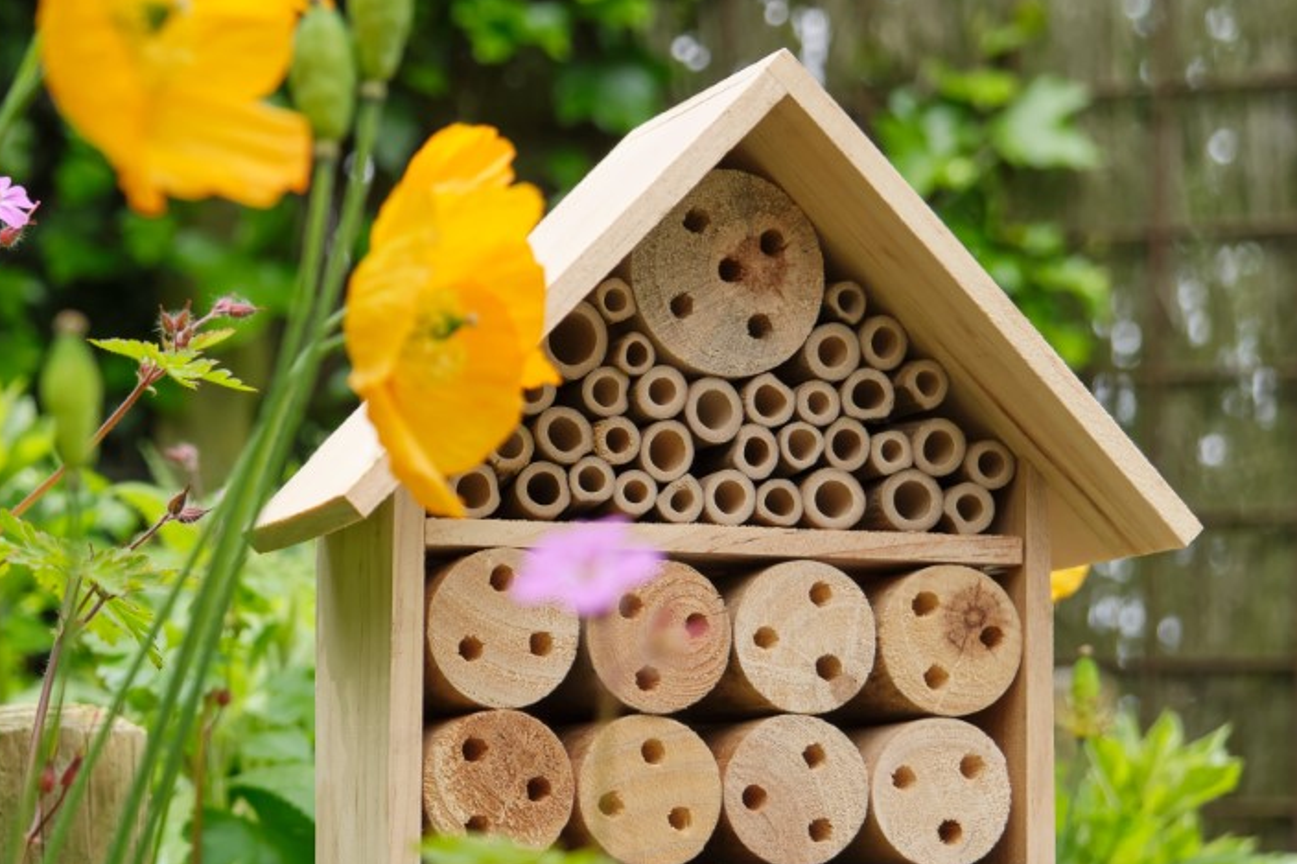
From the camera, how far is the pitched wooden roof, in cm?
74 centimetres
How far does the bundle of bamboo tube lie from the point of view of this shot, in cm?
75 centimetres
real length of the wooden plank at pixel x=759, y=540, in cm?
15 centimetres
